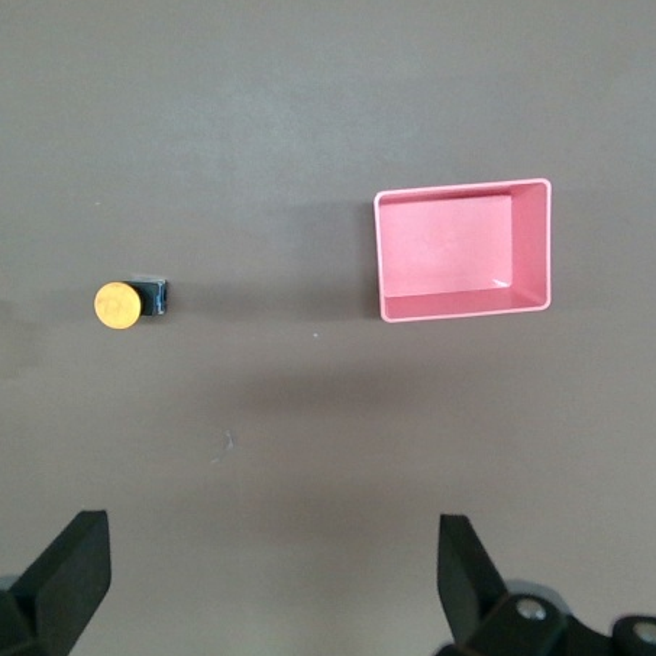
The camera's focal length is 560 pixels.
Which side of the photo is the yellow button @ (118,304) not on, left or right?
Answer: Right.
Hit the yellow button @ (118,304) from its left side, as seen in the image: would it move toward the picture's middle?
Answer: Yes.
